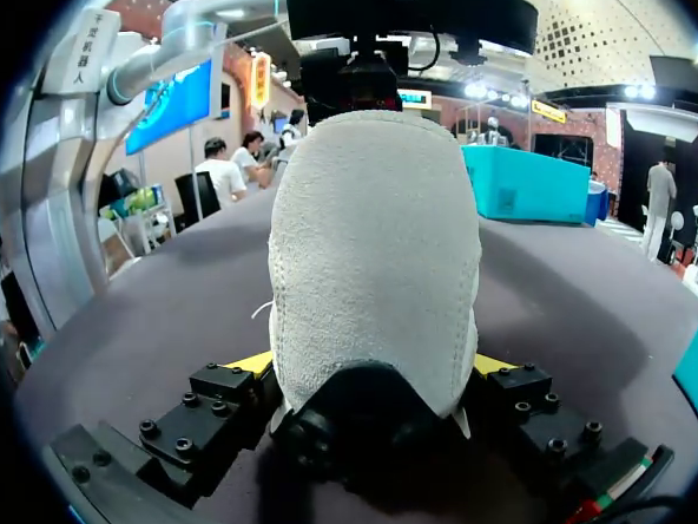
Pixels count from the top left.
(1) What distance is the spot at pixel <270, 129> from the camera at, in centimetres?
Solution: It's 433.4 cm away.
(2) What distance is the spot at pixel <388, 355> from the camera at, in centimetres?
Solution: It's 6.0 cm away.
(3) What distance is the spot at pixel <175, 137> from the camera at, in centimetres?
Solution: It's 231.5 cm away.
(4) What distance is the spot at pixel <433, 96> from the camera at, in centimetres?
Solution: It's 517.9 cm away.
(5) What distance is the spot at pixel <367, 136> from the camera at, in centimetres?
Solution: It's 6.0 cm away.
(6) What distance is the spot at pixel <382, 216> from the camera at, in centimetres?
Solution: It's 6.0 cm away.
